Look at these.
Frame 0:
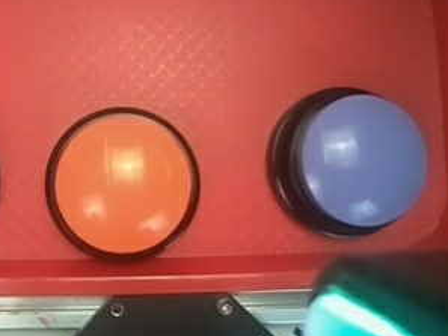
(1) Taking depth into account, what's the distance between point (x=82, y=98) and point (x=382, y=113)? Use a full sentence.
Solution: Point (x=382, y=113) lies at a distance from point (x=82, y=98) of about 16.9 cm.
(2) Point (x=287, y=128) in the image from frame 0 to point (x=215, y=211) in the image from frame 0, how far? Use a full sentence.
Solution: The distance from point (x=287, y=128) in the image from frame 0 to point (x=215, y=211) in the image from frame 0 is 6.4 cm.
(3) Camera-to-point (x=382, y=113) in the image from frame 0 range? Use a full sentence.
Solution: Looking through the camera, point (x=382, y=113) in the image from frame 0 is about 28.4 cm away.
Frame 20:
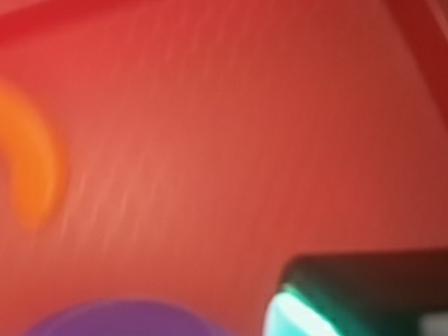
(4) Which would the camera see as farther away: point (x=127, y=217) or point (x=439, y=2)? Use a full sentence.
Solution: When point (x=127, y=217) and point (x=439, y=2) are compared by camera distance, the farther is point (x=439, y=2).
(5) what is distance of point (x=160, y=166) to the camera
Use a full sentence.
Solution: Relative to the camera, point (x=160, y=166) sits at a depth of 18.6 cm.
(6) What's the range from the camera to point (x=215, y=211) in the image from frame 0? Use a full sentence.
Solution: The camera sees point (x=215, y=211) in the image from frame 0 at a depth of 30.2 cm.
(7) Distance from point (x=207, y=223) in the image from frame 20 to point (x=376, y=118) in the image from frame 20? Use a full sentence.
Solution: The distance of point (x=376, y=118) in the image from frame 20 from point (x=207, y=223) in the image from frame 20 is about 8.4 cm.
